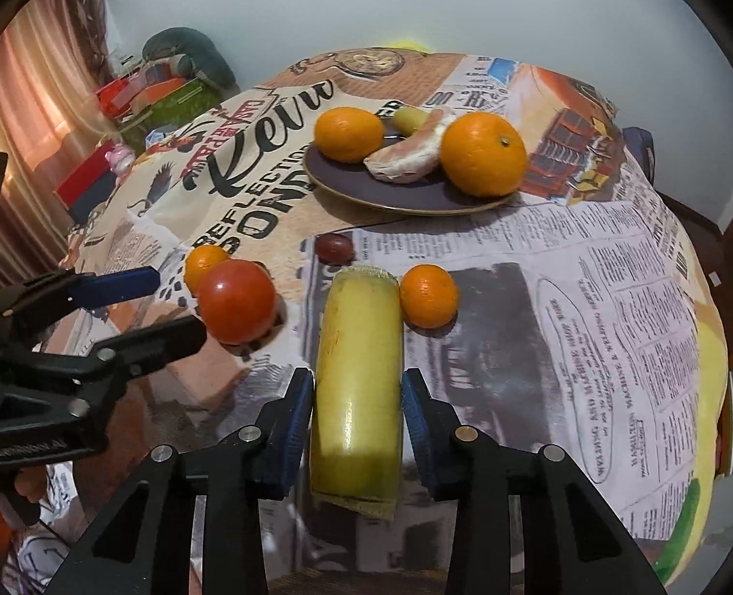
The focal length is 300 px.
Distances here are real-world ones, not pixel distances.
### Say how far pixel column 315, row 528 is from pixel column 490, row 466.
approximately 8.9 cm

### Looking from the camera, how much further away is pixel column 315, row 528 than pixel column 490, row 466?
approximately 3.9 cm

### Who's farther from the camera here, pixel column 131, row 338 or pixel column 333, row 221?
pixel column 333, row 221

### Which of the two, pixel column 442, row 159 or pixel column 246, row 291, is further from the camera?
pixel column 442, row 159

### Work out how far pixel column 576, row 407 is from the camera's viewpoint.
approximately 12.3 cm

